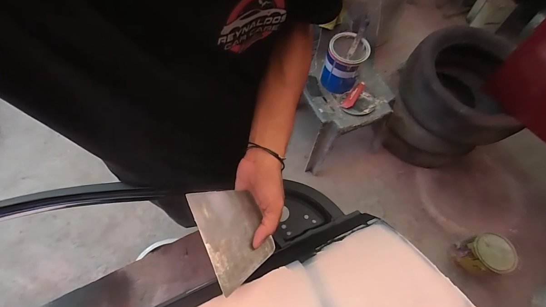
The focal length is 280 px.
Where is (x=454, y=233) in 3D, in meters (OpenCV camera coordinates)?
(0.894, 0.396, 1.361)

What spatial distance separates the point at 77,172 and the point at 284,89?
144.6cm

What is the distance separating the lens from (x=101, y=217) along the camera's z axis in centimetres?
132.9

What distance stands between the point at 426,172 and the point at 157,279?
1336mm

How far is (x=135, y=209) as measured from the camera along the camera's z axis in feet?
4.293

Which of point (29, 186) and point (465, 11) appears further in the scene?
point (465, 11)

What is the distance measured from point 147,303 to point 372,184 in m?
1.236

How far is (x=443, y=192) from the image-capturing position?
1.459 meters

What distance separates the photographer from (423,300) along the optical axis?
363 mm

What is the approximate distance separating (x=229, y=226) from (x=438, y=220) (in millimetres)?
1368

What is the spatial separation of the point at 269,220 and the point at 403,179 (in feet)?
4.962

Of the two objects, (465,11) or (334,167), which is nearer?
(334,167)

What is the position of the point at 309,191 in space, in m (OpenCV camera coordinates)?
(0.072, 0.075, 0.544)

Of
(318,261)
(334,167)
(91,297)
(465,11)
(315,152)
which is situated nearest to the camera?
(318,261)

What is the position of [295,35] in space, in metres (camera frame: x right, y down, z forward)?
(0.034, -0.176, 0.411)

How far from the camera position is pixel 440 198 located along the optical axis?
145.8 centimetres

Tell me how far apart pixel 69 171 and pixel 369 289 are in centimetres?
156.9

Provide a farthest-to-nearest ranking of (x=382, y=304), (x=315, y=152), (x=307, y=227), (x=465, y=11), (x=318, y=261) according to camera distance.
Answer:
1. (x=465, y=11)
2. (x=315, y=152)
3. (x=307, y=227)
4. (x=318, y=261)
5. (x=382, y=304)

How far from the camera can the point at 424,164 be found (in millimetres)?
1460

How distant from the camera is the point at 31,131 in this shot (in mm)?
1448

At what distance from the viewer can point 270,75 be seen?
1.406 feet

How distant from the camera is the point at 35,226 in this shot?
1.296 m

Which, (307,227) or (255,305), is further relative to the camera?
(307,227)
